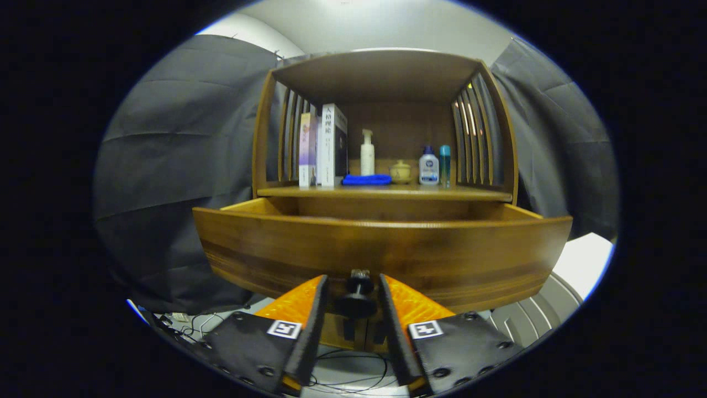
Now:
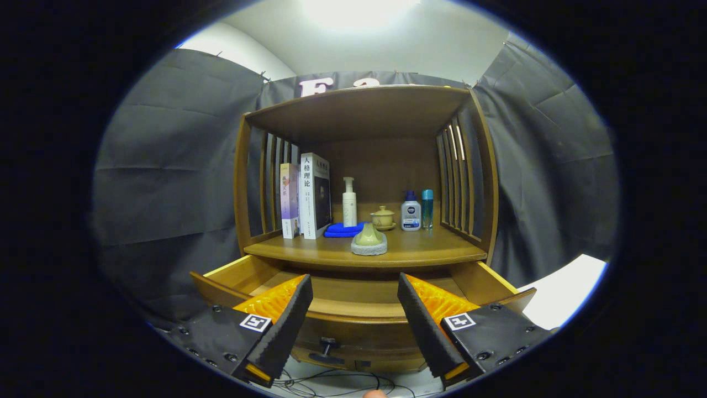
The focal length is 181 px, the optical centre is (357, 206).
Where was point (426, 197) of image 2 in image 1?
[444, 152]
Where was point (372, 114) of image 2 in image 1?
[392, 73]
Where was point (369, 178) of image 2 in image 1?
[386, 137]
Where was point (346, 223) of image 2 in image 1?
[363, 173]
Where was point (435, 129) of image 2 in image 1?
[450, 94]
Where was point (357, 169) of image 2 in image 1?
[374, 129]
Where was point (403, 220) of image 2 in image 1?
[421, 173]
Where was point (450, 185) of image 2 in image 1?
[466, 144]
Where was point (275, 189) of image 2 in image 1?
[294, 140]
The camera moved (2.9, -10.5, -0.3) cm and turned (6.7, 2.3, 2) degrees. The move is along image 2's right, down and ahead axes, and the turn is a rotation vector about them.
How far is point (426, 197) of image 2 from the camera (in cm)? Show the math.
Match in image 1: (444, 152)
Lens distortion: too large to triangulate
Depth by eye ≈ 53.6 cm
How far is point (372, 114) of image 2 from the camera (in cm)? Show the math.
Match in image 1: (392, 73)
Lens distortion: too large to triangulate
Depth by eye ≈ 42.1 cm
